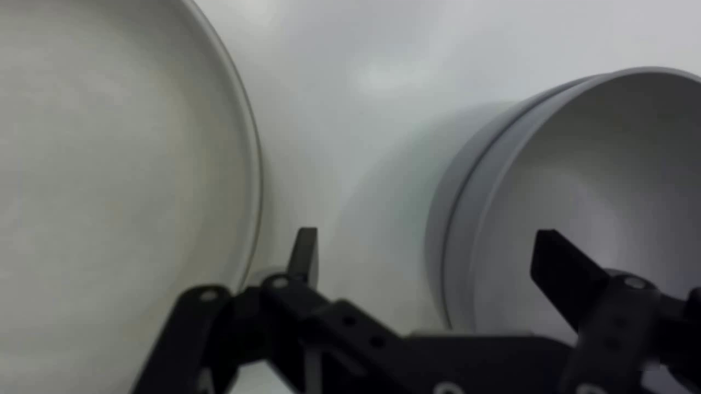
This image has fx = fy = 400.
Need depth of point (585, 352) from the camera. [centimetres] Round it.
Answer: around 8 cm
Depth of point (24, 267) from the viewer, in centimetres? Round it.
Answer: around 20 cm
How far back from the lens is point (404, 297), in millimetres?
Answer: around 251 mm
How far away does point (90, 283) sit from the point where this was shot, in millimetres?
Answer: around 201 mm
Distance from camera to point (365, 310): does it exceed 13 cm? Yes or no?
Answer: yes
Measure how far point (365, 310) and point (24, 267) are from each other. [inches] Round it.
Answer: around 7 in
